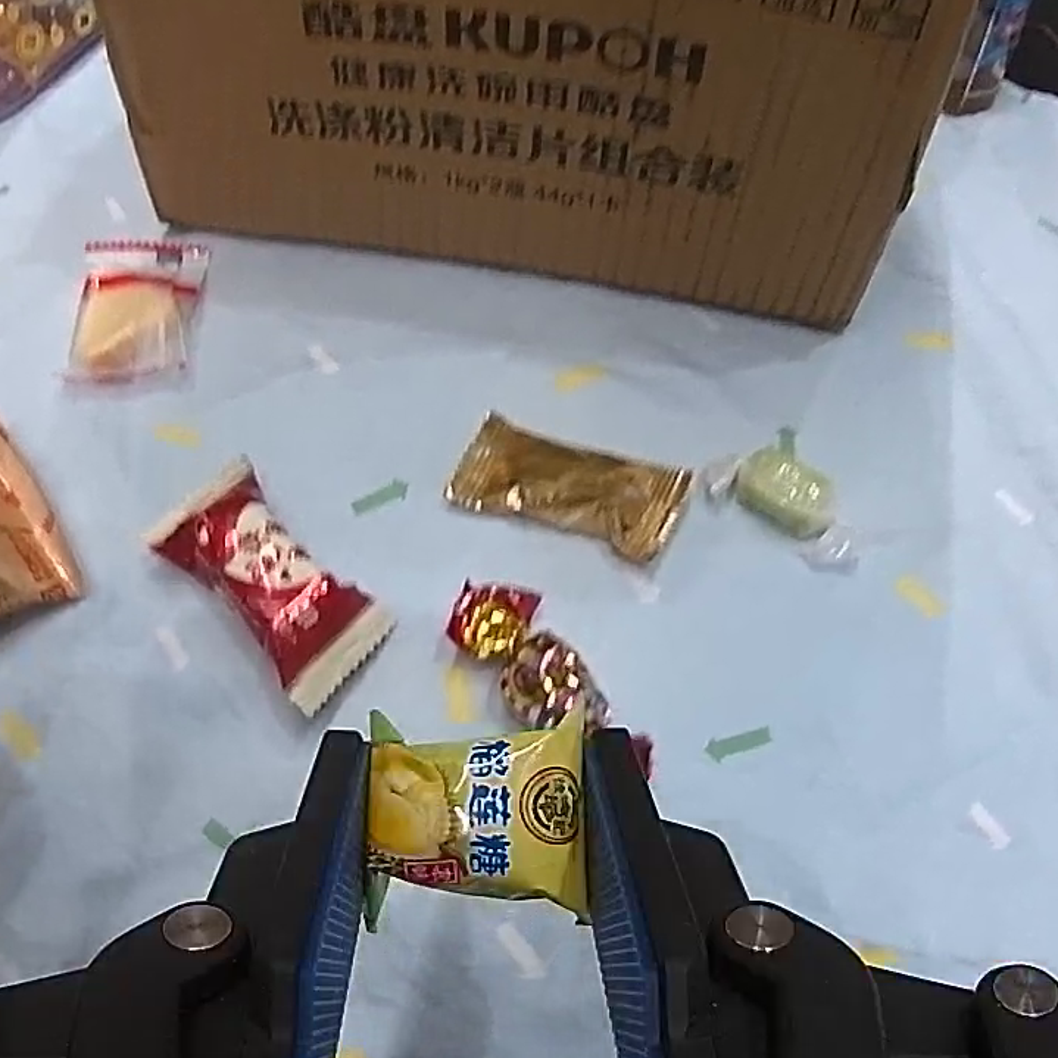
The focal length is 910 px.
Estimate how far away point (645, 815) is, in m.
0.096
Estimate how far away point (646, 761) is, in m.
0.196
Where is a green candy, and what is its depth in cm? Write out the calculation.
Position in the image: (779, 490)
Edges: (741, 461), (833, 520)
Apparent span = sqrt((833 - 741)^2 + (520 - 461)^2) = 109 px
Real span: about 2.9 cm
Distance = focal length * real span / apparent span = 910 * 2.9 / 109 = 24.2 cm
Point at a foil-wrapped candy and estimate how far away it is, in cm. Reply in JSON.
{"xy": [529, 657], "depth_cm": 19.8}
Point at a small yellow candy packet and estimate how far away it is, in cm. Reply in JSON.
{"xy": [480, 812], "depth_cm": 10.4}
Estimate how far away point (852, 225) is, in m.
0.228
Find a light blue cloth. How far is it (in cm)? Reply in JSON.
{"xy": [1049, 530], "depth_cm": 23.0}
